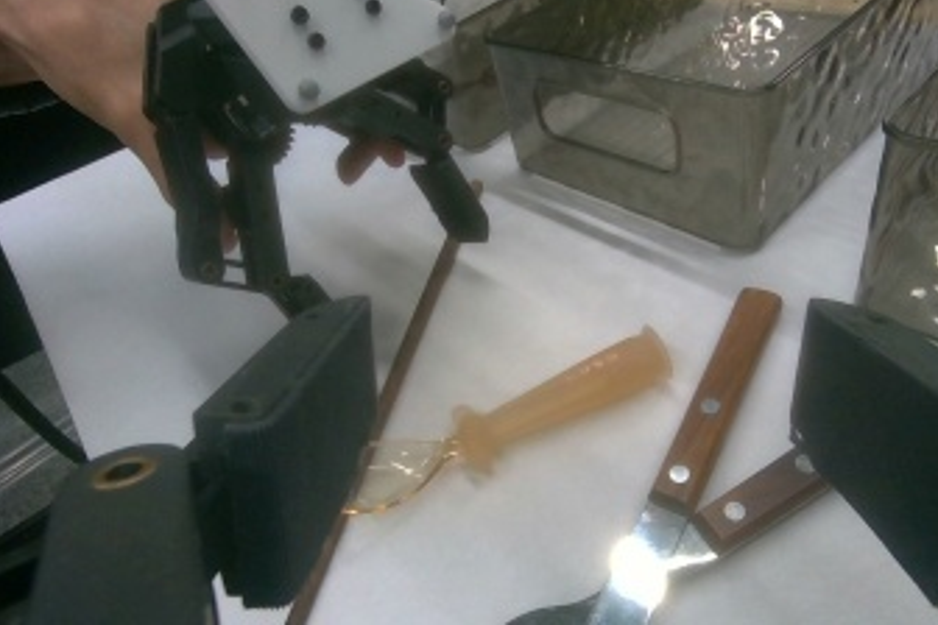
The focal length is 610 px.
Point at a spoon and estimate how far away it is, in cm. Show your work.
Pixel: (626, 366)
Opposite edges: (361, 487), (667, 357)
Size in the image = √((667 − 361)² + (487 − 357)²) = 332 px
True size ≈ 11.9 cm
Distance from the camera = focal length × true size ÷ size in the image = 610 × 11.9 ÷ 332 = 21.9 cm
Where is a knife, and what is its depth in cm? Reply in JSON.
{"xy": [788, 484], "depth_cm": 17.6}
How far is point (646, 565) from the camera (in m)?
0.170
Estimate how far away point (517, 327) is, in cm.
25.9
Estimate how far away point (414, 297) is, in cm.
28.6
